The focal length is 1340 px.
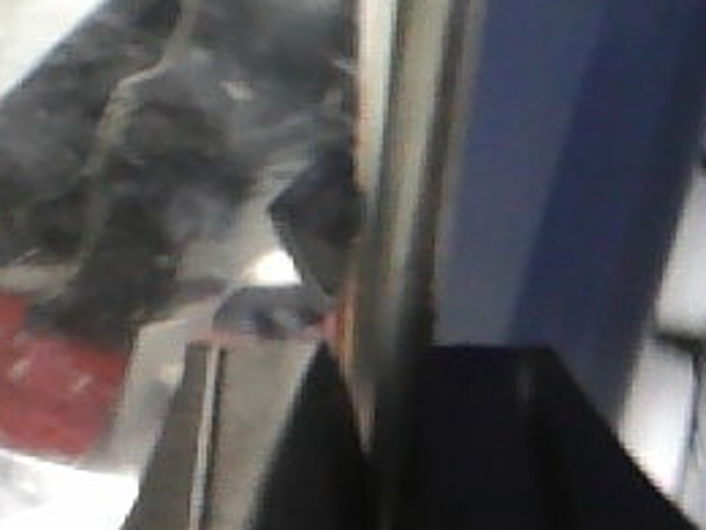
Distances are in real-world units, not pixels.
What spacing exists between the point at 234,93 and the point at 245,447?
0.142m

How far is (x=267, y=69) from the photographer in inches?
9.22

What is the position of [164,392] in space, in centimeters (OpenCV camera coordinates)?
(-3.5, 2.3, 25.6)

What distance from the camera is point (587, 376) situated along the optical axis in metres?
0.266

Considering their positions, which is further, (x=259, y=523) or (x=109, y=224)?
(x=109, y=224)

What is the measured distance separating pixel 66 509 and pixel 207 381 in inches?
6.95

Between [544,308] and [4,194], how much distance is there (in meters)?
0.106

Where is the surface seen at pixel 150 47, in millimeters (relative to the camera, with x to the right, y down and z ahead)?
(-36, -38, 233)

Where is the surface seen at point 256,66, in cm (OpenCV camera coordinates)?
(-1.7, -3.5, 23.4)

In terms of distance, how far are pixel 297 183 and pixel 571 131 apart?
0.218ft

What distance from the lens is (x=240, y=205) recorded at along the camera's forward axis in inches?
9.29

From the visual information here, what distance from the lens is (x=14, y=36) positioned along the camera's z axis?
23.3cm

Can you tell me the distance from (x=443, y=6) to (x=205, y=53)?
124 mm

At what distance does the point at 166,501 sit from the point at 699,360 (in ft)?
0.610

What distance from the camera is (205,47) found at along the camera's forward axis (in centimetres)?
23.3

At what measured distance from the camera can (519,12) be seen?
27.6cm

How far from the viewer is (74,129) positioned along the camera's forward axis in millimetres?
235

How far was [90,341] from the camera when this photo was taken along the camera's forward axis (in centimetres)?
25.3

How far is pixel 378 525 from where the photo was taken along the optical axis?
0.095 meters
